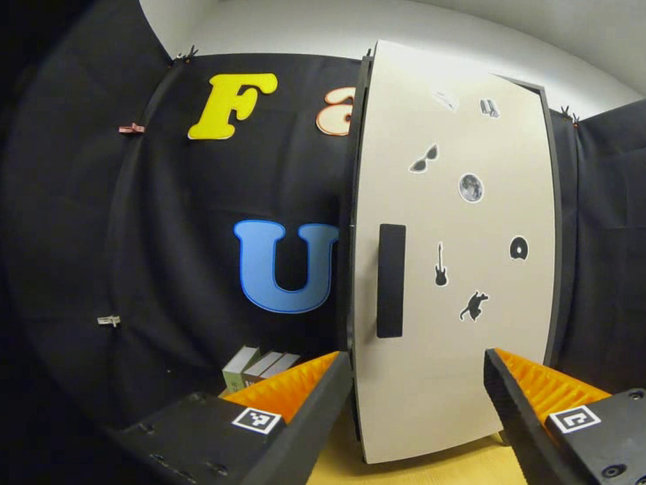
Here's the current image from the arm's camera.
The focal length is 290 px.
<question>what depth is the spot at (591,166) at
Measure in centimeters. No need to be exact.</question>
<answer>84</answer>
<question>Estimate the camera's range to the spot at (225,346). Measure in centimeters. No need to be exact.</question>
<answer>85</answer>
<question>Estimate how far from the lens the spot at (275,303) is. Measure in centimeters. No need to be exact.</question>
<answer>86</answer>
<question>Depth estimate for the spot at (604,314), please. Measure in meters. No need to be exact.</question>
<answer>0.72</answer>
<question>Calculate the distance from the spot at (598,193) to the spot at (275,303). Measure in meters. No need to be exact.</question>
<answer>1.47</answer>
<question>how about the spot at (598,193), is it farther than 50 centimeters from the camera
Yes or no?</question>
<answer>yes</answer>
